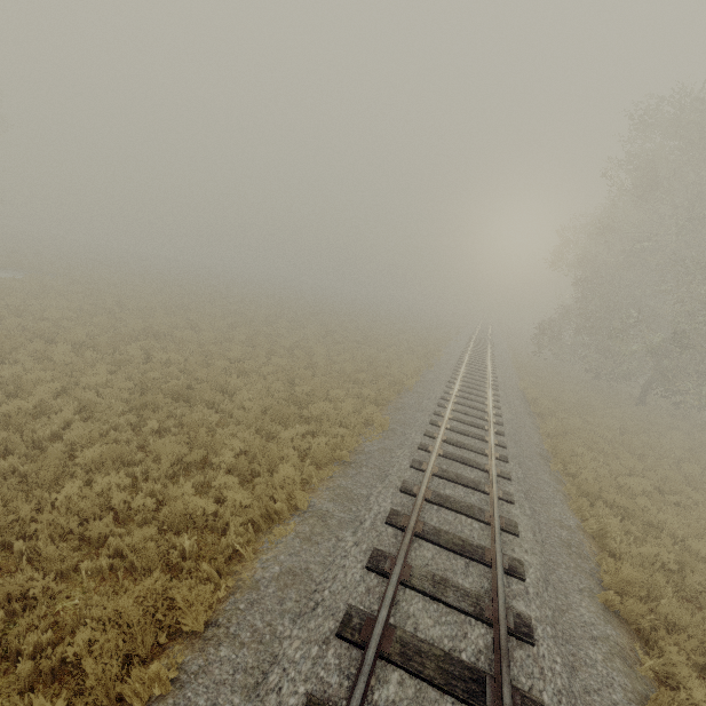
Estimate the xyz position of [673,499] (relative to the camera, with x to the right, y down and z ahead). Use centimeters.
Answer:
(986, 452, 1127)

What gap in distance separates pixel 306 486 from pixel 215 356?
8701mm

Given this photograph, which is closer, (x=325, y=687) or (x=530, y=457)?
(x=325, y=687)

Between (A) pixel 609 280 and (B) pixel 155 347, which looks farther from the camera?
(A) pixel 609 280

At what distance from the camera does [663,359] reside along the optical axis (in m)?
20.4

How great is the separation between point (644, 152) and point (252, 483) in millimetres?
26032

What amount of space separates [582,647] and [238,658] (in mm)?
4875

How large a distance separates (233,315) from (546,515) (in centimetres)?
2192

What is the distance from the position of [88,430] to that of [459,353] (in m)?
24.1

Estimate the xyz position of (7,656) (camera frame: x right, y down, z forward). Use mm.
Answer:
(-4059, 3564, 4266)

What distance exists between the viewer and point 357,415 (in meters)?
12.7

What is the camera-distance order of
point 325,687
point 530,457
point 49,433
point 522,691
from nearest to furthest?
1. point 325,687
2. point 522,691
3. point 49,433
4. point 530,457

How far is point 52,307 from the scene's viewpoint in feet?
60.1

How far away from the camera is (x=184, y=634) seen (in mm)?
4646

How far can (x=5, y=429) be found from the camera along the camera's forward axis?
8120mm

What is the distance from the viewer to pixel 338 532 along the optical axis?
21.6 feet

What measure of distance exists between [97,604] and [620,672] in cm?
721

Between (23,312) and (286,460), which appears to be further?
(23,312)

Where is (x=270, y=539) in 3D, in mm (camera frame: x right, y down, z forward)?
(-1418, 3207, 6259)

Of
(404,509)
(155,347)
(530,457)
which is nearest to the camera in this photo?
(404,509)

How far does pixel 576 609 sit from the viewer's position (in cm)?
600
